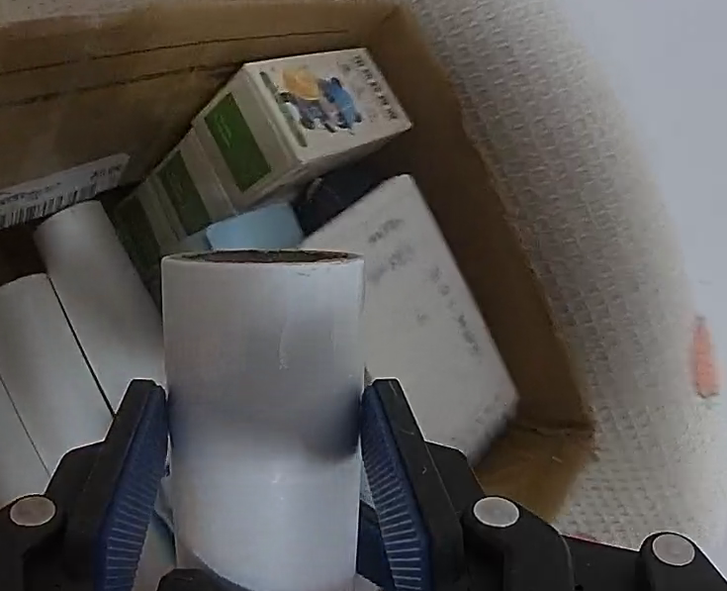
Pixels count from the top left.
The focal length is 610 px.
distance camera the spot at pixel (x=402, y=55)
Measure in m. approximately 0.279 meters
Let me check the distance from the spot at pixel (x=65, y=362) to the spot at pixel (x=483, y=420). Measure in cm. approximately 20.0 centimeters
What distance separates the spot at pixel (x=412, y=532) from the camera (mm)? approximately 85 millimeters
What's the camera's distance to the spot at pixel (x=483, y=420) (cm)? approximately 28.6 centimeters
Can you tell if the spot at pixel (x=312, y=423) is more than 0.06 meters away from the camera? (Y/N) Y
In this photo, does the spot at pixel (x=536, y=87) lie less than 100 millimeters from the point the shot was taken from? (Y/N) N
